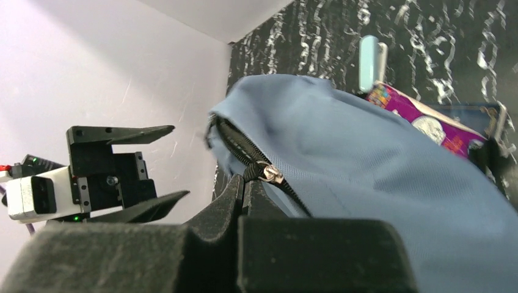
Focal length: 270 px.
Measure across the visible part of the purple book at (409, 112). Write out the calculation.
Real size ≈ 16.4 cm
Opposite edges: (370, 92), (469, 145)
Size in pixels = sqrt((469 - 370)^2 + (145 - 92)^2) = 112 px
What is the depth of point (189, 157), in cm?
93.8
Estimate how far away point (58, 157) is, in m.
0.705
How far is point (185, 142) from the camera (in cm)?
93.5
